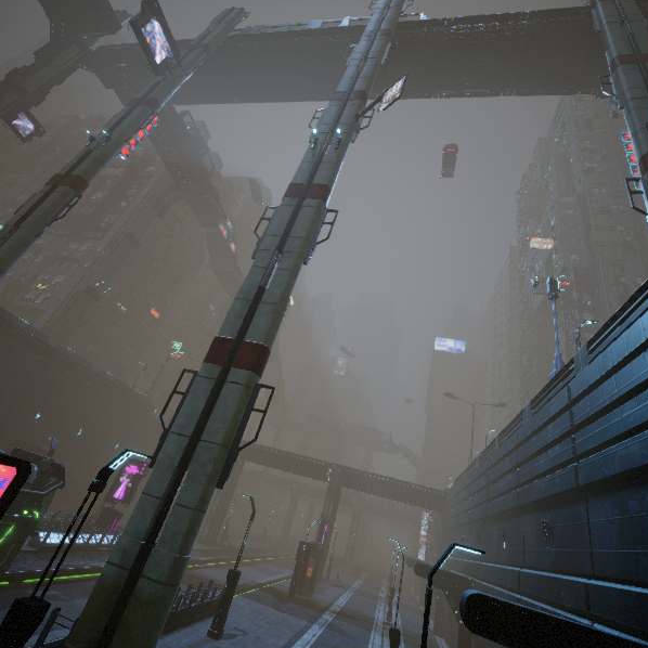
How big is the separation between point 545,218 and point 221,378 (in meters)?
68.2

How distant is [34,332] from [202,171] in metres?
28.5

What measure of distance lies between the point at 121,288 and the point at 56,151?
1316 inches

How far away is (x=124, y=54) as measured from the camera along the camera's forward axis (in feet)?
121

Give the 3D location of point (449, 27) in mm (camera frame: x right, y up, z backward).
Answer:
(10152, 23997, -28144)

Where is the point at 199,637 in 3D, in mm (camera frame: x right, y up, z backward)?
(-5286, -13387, -14759)

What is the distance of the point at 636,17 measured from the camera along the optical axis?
20980mm

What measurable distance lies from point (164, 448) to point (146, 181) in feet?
189

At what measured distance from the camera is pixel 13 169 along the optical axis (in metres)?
65.7

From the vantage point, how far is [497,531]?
1873 centimetres

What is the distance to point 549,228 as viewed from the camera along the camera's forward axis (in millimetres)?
56648

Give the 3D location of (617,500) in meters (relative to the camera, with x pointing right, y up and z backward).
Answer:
(7.71, -4.63, -8.95)

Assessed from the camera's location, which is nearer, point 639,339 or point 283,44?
point 639,339

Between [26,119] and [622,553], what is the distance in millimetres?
49746

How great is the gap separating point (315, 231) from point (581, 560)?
14903 mm

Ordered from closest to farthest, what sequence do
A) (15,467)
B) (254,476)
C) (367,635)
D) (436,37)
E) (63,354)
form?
(15,467)
(367,635)
(436,37)
(63,354)
(254,476)

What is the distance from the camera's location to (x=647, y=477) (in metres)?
7.97

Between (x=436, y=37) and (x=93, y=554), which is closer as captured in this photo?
(x=93, y=554)

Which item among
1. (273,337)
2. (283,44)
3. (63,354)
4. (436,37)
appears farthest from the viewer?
(63,354)

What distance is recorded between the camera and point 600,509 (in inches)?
378

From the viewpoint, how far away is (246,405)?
38.3ft

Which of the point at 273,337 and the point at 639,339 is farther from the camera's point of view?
the point at 273,337

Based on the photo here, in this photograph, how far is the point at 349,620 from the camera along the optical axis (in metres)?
25.5
